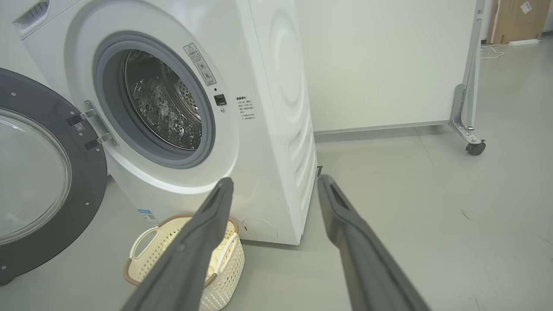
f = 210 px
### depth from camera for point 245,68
The camera is 367 millimeters from point 245,68.

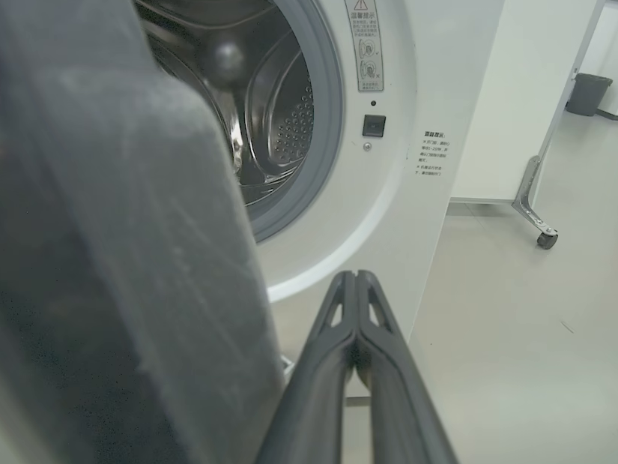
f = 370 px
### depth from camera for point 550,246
The camera is 1044 millimeters from point 550,246.

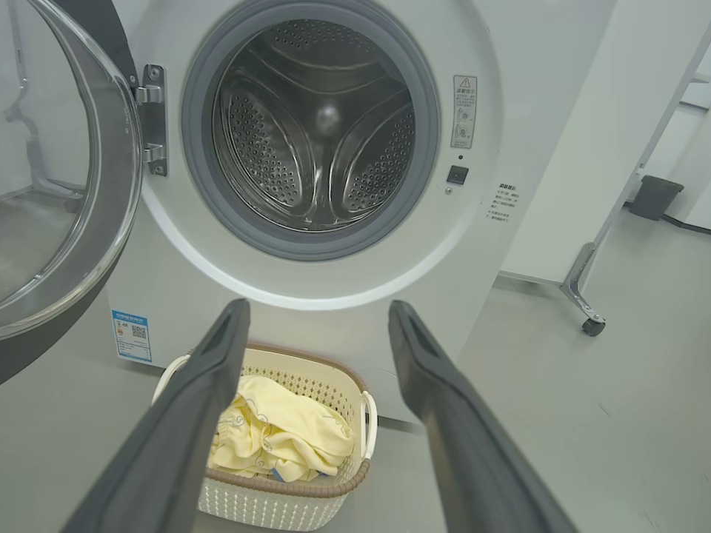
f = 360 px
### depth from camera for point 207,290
The camera is 546 millimeters from point 207,290.

